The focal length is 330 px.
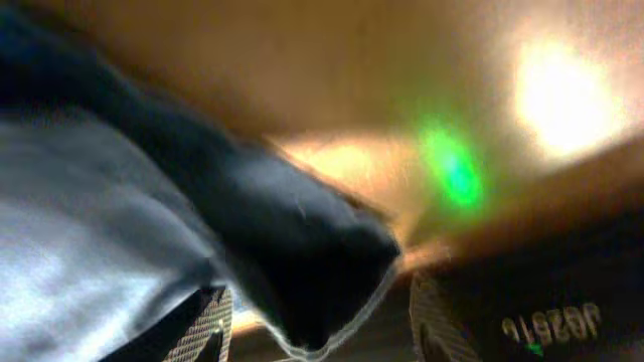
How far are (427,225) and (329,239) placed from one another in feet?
0.081

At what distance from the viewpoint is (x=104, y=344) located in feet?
0.405

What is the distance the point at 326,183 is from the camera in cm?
6.3

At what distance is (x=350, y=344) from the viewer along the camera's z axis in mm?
130

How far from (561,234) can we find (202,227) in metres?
0.100

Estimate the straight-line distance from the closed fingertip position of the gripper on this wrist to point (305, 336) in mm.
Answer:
22

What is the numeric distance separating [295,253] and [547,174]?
61 millimetres

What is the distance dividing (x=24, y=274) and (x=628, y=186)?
0.488 feet

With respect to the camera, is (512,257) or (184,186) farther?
(512,257)

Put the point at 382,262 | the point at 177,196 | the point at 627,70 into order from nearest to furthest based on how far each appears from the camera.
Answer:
the point at 627,70 < the point at 177,196 < the point at 382,262

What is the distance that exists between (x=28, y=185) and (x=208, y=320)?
0.148ft

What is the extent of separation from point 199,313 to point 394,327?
0.079 metres

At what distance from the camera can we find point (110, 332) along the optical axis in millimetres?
117

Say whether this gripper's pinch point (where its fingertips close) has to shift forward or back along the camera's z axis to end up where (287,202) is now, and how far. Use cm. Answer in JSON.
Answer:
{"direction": "back", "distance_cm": 2.6}

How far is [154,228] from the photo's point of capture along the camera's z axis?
0.250 feet

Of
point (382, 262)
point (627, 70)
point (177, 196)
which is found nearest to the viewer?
point (627, 70)

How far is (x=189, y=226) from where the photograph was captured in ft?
0.252

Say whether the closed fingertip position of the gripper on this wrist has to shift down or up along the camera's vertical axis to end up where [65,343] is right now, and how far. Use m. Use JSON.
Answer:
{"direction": "down", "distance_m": 0.026}

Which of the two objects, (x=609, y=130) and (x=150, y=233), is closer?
(x=609, y=130)

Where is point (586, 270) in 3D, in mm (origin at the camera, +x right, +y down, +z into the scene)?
(73, 25, 88)

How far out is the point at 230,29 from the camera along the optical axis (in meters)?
0.038

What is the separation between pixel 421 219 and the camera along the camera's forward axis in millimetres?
79

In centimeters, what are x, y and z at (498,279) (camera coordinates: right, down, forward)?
(5.6, 3.1, 10.1)

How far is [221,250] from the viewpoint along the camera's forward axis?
8.5cm

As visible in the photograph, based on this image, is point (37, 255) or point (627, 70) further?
point (37, 255)

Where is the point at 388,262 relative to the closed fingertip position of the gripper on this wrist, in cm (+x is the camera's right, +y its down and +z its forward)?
(2.1, -1.0, 0.2)

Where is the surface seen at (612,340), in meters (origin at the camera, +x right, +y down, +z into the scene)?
(0.073, 0.040, 0.081)
